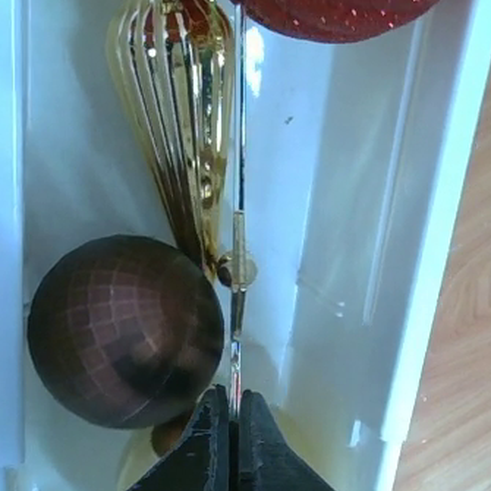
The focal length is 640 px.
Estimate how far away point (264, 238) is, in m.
0.187
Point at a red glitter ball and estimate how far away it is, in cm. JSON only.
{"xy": [312, 6], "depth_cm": 10.2}
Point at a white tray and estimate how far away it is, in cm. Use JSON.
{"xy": [364, 109], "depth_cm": 16.0}
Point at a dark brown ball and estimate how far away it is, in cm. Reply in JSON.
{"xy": [126, 318], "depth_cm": 13.8}
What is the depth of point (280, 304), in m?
0.197
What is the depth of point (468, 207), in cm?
21.0
